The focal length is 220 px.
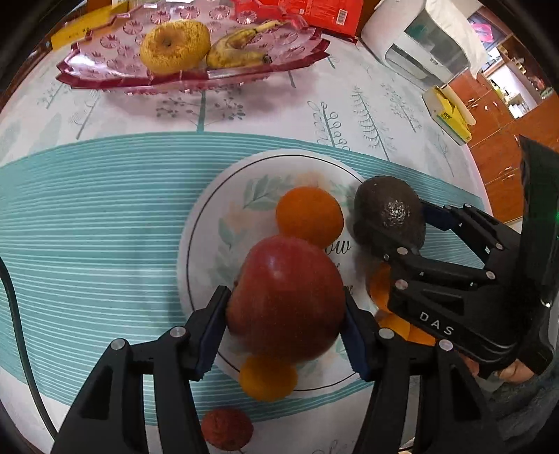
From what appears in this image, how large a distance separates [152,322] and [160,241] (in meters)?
0.054

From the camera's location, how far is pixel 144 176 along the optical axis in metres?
0.134

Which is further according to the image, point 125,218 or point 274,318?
point 125,218

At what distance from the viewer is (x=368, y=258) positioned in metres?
0.176

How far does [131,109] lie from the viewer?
141mm

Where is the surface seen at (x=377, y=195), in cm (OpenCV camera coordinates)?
(7.2, -3.1, 14.4)

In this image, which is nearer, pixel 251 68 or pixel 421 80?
pixel 251 68

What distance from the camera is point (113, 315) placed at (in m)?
0.105

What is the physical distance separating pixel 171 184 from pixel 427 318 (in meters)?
0.180

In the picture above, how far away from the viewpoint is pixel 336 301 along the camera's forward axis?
0.299 feet

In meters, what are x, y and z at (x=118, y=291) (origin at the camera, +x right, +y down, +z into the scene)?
(-0.106, 0.036, 0.111)

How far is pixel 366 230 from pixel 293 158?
8.6 centimetres

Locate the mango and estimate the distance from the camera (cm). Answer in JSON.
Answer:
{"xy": [287, 297], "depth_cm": 8.3}

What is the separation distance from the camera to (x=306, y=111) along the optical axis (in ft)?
0.660

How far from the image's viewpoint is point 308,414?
0.412ft

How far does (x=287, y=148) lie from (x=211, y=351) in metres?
0.165

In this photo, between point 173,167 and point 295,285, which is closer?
point 295,285

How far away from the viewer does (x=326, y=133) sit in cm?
20.0
